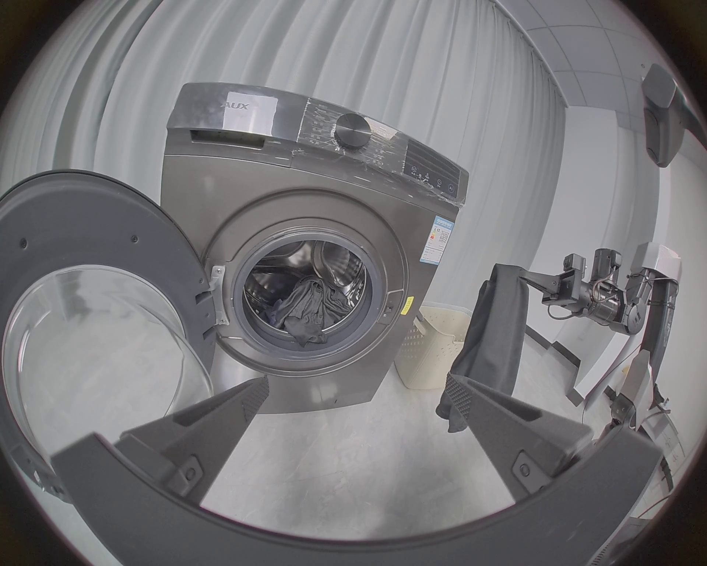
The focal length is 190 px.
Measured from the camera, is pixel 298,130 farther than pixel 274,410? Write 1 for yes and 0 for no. 0
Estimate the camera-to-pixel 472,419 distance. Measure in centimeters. 6.7 cm
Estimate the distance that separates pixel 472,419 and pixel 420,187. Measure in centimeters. 37.6 cm
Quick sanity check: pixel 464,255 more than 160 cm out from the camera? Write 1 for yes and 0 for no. 0
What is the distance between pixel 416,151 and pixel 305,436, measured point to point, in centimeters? 83.4 cm
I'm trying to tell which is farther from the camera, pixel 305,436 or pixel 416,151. Pixel 305,436
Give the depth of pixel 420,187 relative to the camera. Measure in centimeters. 33.7 cm
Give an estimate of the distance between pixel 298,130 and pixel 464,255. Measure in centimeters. 129.8 cm
